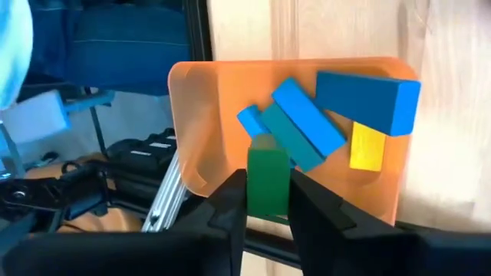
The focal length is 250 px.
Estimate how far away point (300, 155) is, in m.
0.225
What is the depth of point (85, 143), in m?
2.012
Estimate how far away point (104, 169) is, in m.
0.407
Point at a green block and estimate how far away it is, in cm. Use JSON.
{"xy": [268, 182], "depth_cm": 8.8}
